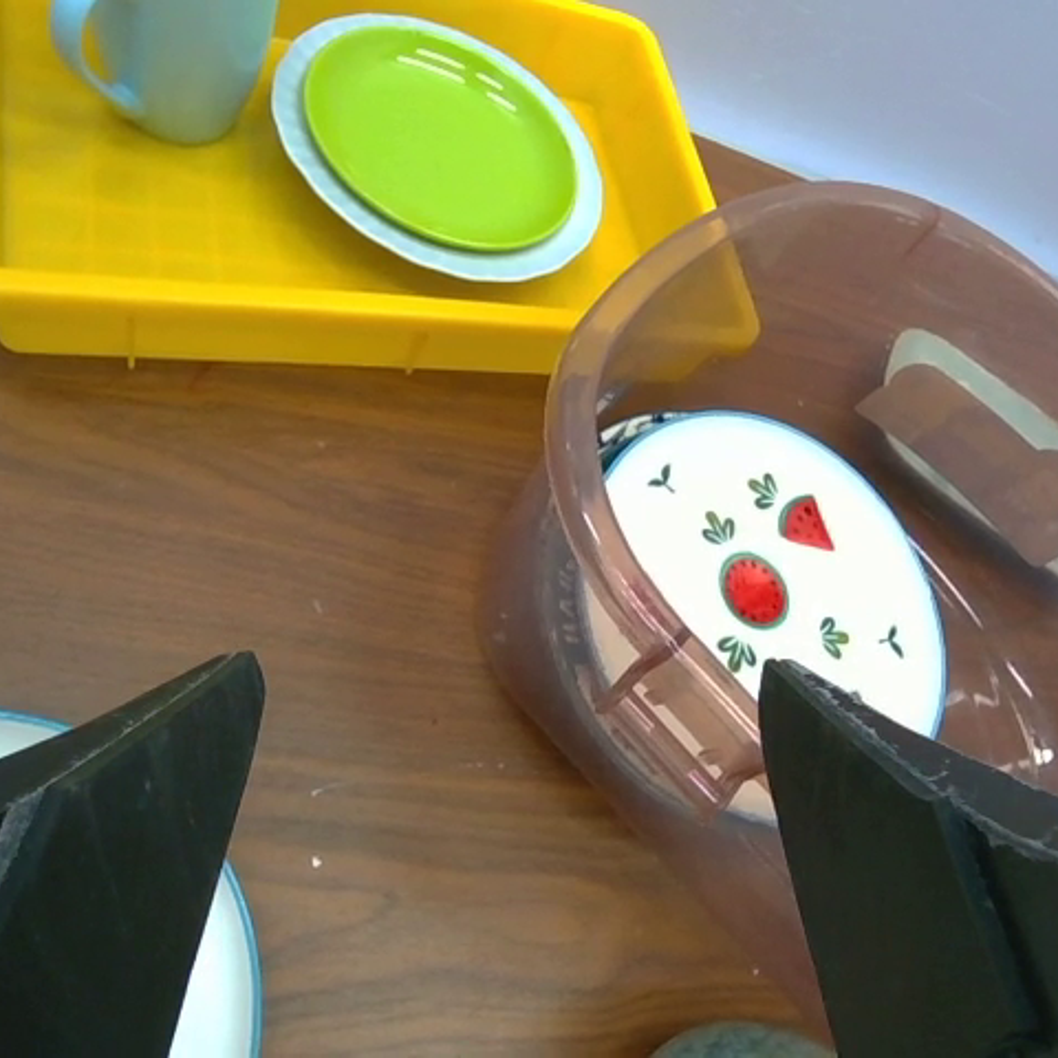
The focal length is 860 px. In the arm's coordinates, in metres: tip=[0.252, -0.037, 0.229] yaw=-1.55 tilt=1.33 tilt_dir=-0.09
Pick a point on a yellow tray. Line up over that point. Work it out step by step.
Yellow tray: at (166, 311)
Going straight down, the gripper lands at: (305, 835)
Error right in the image: about -0.084 m
Error up in the image: about 0.185 m
Image right, in the arm's axes = (cos(yaw), sin(yaw)) = (cos(-1.55), sin(-1.55)) = (0.021, -1.000)
Image up, in the arm's axes = (-sin(yaw), cos(yaw)) = (1.000, 0.021)
Move = error right * image right + error up * image up = -0.084 * (0.021, -1.000) + 0.185 * (1.000, 0.021) = (0.183, 0.088) m
Goal = tip + move = (0.252, -0.037) + (0.183, 0.088) = (0.435, 0.051) m
Distance to move = sqrt(0.183^2 + 0.088^2) = 0.203 m
Lined up before the move (within 0.02 m)? 0.203 >= 0.02, so no
